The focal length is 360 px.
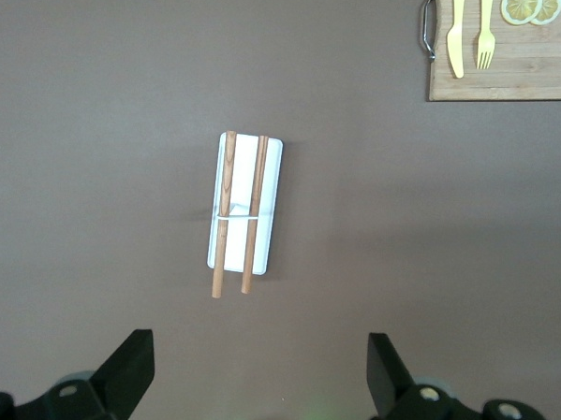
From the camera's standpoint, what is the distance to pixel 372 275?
654 mm

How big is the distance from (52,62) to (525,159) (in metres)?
0.815

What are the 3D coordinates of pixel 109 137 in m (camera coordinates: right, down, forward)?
(-0.293, -0.123, 0.623)

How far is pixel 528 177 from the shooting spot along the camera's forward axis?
62.1 cm

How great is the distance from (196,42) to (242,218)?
0.307 metres

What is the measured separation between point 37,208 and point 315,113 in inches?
20.30

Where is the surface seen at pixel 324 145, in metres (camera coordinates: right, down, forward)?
(0.075, -0.110, 0.618)

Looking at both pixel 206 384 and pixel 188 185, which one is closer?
pixel 188 185

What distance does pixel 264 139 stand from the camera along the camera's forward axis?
51.6cm

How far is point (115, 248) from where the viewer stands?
654 millimetres

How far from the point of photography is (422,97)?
0.603 meters

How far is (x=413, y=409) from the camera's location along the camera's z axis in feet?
0.327

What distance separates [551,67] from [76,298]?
0.913m

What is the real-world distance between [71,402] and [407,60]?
25.02 inches

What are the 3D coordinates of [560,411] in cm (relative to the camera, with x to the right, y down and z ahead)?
(54.4, 39.1, 68.9)

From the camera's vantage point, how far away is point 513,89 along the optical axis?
589 millimetres

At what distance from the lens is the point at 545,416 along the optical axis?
2.267ft

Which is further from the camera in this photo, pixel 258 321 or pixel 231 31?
pixel 258 321

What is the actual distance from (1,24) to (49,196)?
0.285 metres

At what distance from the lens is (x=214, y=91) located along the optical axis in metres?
0.607

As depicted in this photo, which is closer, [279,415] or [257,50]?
[257,50]
